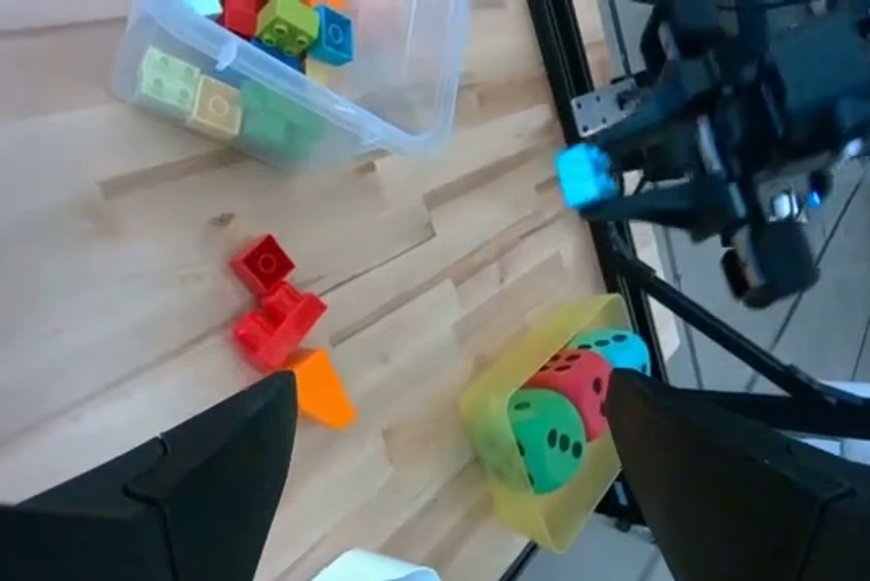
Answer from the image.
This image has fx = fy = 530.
[request] how much sideways and how much vertical for the gripper to target the orange block near column 324, row 401
1: 7.5 centimetres left, 15.2 centimetres up
2: 7.5 centimetres left, 15.2 centimetres down
3: 7.5 centimetres right, 15.2 centimetres down
4: 7.5 centimetres right, 15.2 centimetres up
[reply] 2: 7.5 centimetres left, 15.2 centimetres down
[request] After going 50 centimetres forward, am I still short of the red block near column 262, row 266?
1: No
2: Yes
[reply] 1: No
[request] Is the gap between the fingertips and the green block near column 291, row 39 smaller than 44 centimetres?
1: No
2: Yes
[reply] 2: Yes
